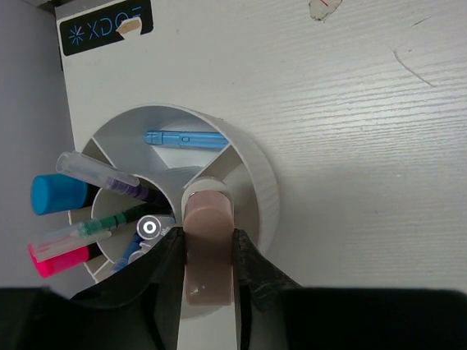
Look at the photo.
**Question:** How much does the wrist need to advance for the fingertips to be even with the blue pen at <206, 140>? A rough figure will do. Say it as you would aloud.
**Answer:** One hundred fourteen millimetres

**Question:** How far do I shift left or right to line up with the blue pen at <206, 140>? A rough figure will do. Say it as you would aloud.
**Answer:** Left: seven millimetres

